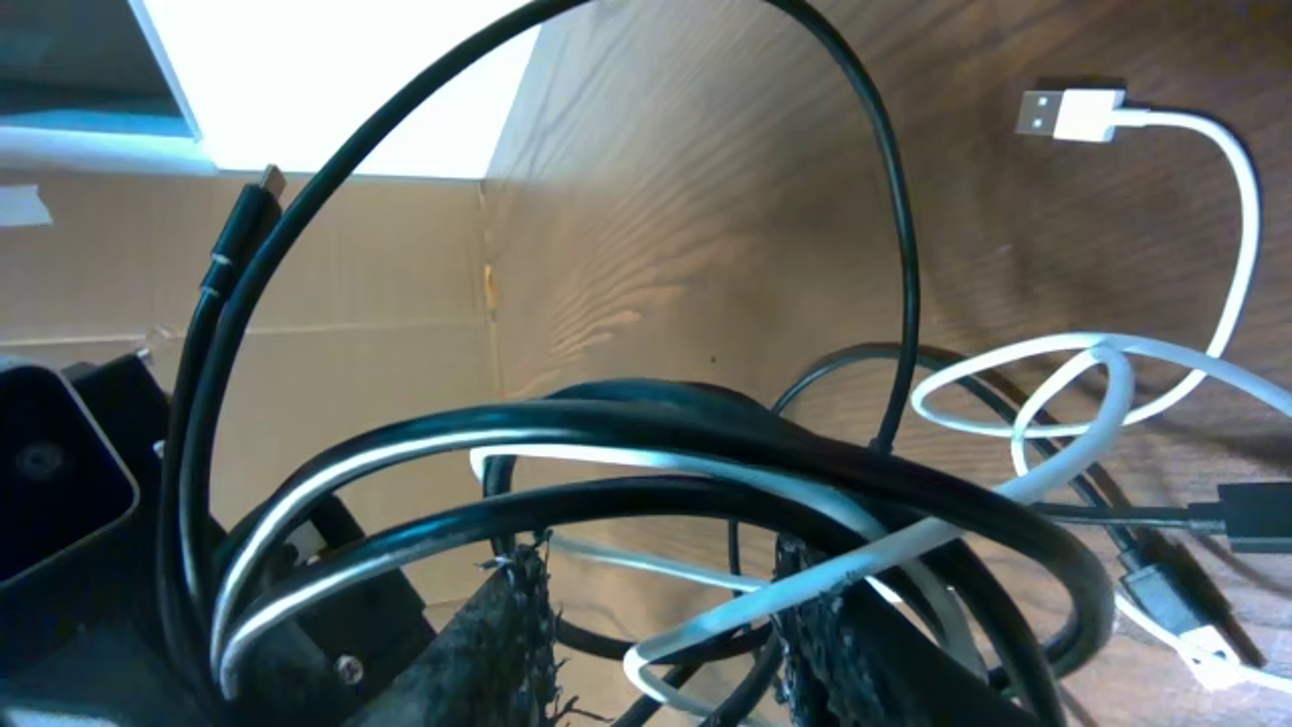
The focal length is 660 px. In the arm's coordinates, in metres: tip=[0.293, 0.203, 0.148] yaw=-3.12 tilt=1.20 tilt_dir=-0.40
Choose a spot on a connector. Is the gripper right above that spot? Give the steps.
Connector: pixel (1070, 114)
Spot straight below the gripper: (1246, 499)
Offset right in the image ≈ -0.041 m
Offset up in the image ≈ 0.103 m
Image right, in the arm's axes = (cos(yaw), sin(yaw)) = (cos(-3.12), sin(-3.12)) = (-1.000, -0.022)
Image up, in the arm's axes = (-sin(yaw), cos(yaw)) = (0.022, -1.000)
Move = offset right × image right + offset up × image up = -0.041 × (-1.000, -0.022) + 0.103 × (0.022, -1.000) = (0.043, -0.102) m
Target = tip + move = (0.293, 0.203) + (0.043, -0.102) = (0.336, 0.101) m
Length of the move = √(0.043² + (-0.102)²) = 0.111 m
Lined up (within 0.02 m)? 0.111 ≥ 0.02, so no
